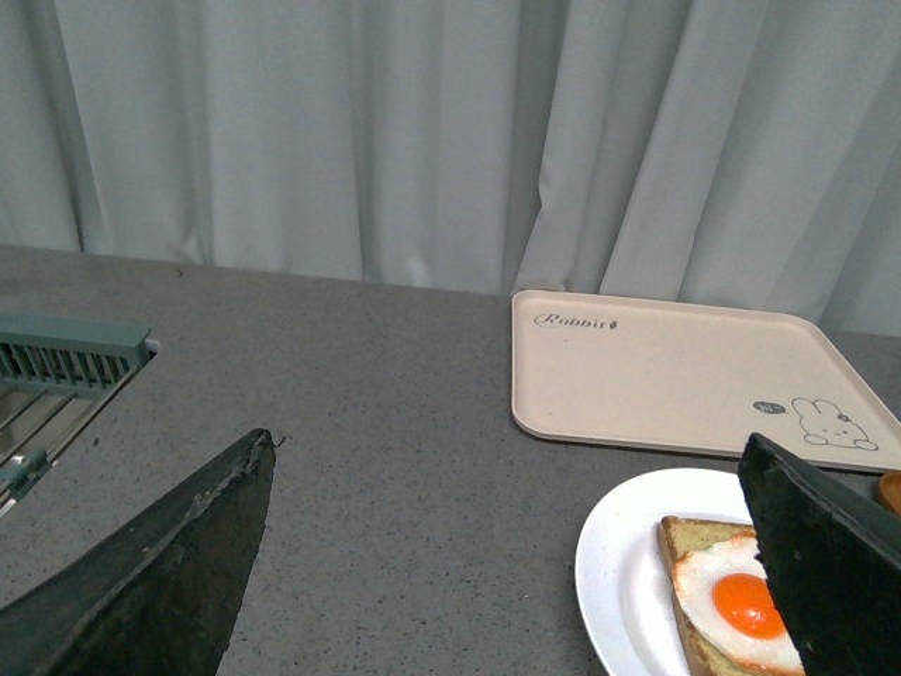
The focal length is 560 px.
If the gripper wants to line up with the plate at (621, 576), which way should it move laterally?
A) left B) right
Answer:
B
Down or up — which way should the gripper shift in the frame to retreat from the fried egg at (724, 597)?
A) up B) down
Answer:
A
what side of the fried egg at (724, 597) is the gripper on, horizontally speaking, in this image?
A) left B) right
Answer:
A
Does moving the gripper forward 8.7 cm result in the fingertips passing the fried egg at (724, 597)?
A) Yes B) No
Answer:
B
